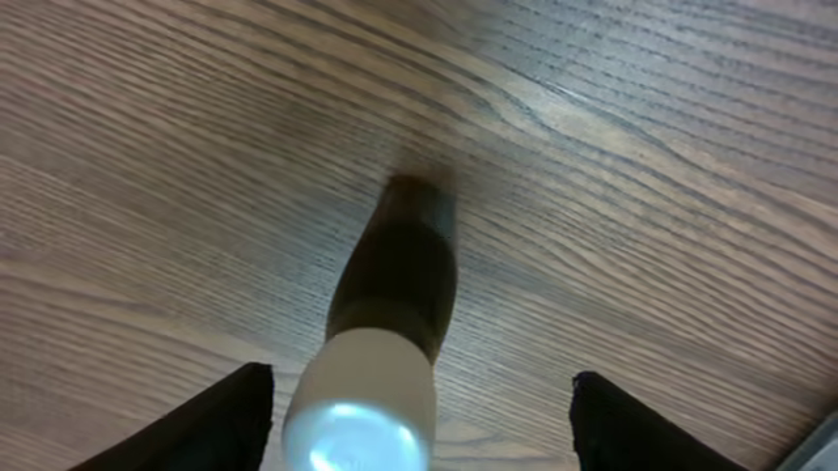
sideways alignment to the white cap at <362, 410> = 0.9 cm left
